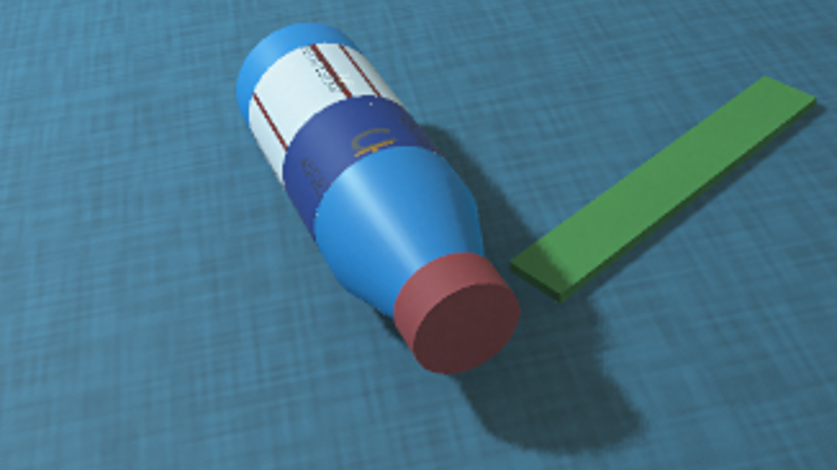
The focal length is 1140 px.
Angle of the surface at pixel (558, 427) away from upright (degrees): 90°
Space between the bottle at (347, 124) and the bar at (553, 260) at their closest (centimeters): 1.3cm
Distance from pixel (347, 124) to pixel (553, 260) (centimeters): 7.2cm
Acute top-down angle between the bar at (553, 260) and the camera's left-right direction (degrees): 42°
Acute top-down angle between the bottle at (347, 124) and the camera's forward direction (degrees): 19°
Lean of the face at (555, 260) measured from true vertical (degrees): 90°
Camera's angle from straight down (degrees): 49°
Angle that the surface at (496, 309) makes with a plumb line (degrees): 0°
